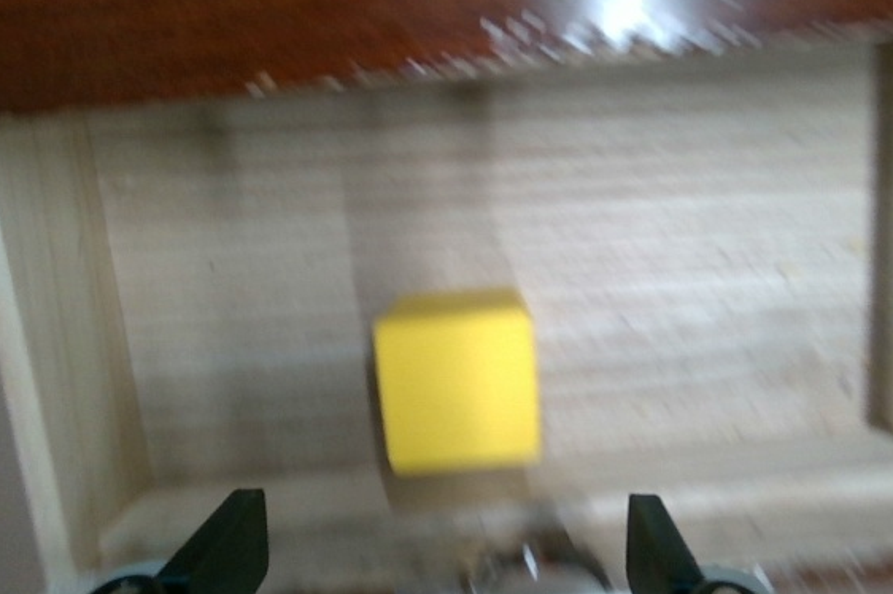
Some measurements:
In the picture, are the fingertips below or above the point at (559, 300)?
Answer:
below
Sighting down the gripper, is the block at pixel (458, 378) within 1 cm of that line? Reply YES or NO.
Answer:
NO
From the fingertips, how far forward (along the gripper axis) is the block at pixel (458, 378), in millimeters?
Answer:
approximately 35 mm
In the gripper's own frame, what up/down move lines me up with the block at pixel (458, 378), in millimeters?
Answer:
26 mm up
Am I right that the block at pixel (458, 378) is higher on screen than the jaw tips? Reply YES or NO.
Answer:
YES
